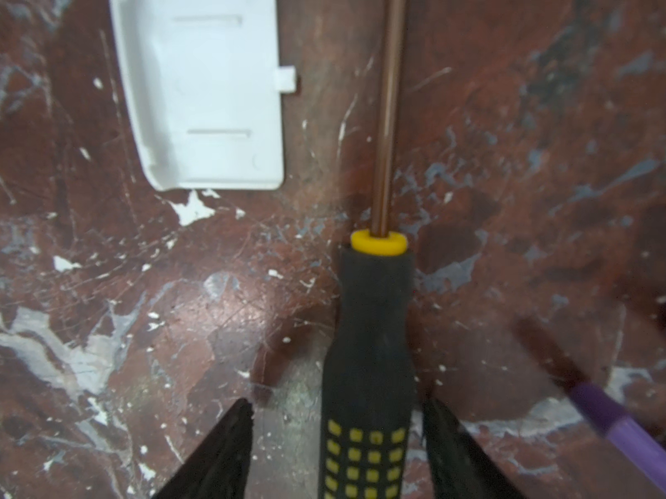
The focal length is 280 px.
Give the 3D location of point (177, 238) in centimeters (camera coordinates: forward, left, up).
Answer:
(8.6, 4.7, 0.3)

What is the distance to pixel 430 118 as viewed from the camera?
0.232 feet

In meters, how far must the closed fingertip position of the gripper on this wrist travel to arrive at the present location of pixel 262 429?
0.031

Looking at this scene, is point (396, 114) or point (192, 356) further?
point (192, 356)

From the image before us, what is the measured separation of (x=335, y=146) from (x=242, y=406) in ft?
0.255

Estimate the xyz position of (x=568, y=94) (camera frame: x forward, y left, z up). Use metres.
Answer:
(0.067, -0.056, 0.034)

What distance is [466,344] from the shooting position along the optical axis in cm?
8.8

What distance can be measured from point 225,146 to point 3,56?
0.064 meters

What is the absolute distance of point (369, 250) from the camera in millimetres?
67

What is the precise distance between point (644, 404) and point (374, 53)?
12.8 centimetres

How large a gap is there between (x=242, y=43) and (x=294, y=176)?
0.031m

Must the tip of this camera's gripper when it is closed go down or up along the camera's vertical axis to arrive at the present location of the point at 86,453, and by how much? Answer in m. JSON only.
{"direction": "down", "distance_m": 0.029}

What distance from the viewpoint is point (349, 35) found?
6.7 cm

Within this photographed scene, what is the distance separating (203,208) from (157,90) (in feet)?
0.096

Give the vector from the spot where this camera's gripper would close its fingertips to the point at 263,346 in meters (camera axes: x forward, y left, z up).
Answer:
(0.001, 0.023, 0.021)

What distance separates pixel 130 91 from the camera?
0.222ft

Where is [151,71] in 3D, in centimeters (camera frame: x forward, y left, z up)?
(7.0, 4.5, 4.1)

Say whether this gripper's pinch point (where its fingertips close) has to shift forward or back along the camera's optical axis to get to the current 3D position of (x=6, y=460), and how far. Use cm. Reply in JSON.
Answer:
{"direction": "forward", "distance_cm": 3.0}

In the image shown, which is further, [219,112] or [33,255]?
[33,255]

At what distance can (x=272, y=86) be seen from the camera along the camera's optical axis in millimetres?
69

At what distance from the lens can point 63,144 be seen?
0.265 feet

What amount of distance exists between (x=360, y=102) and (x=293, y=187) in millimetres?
27

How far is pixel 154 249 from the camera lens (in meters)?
0.088

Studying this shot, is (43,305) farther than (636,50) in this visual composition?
Yes

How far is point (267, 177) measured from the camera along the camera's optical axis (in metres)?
0.076
